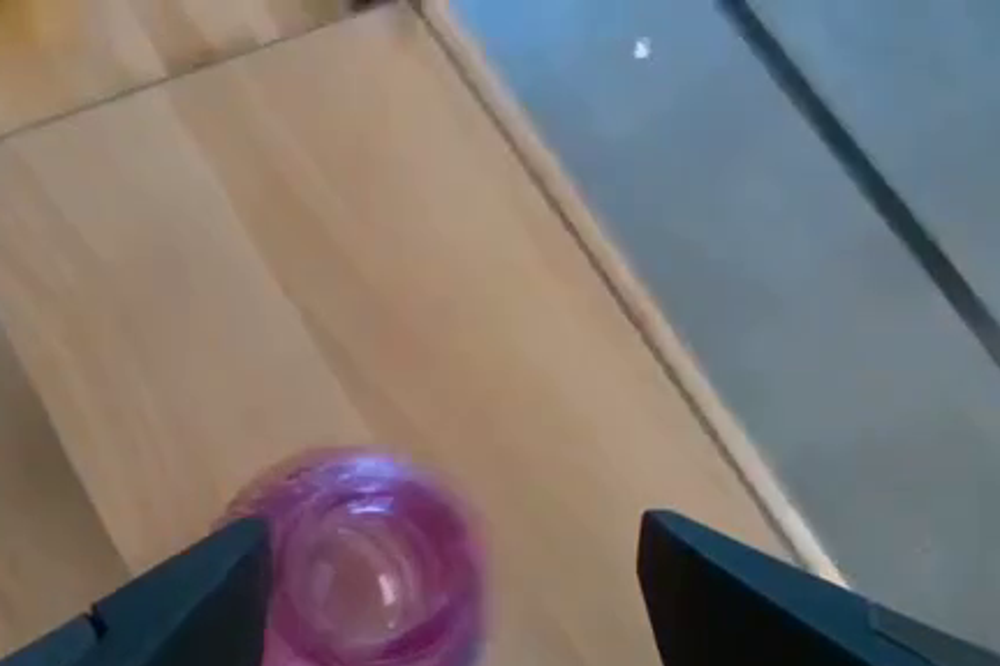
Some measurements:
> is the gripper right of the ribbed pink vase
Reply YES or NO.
YES
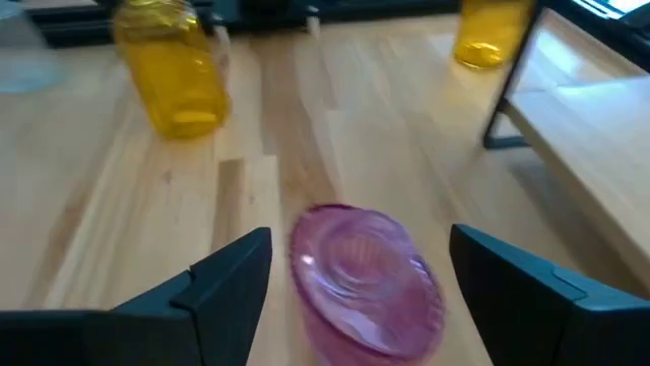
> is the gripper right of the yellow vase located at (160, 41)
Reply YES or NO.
YES
